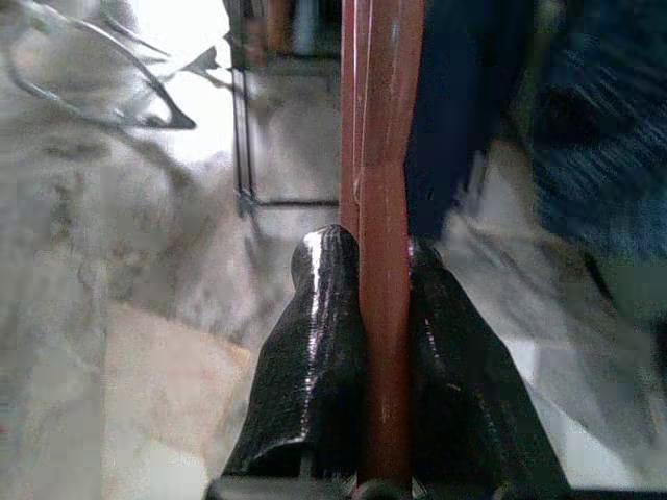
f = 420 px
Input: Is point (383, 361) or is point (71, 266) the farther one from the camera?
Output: Point (71, 266).
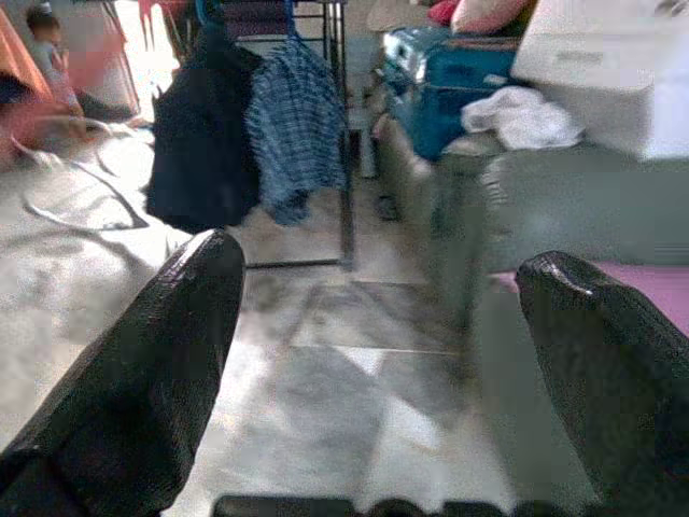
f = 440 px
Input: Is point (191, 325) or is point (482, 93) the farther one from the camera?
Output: Point (482, 93).
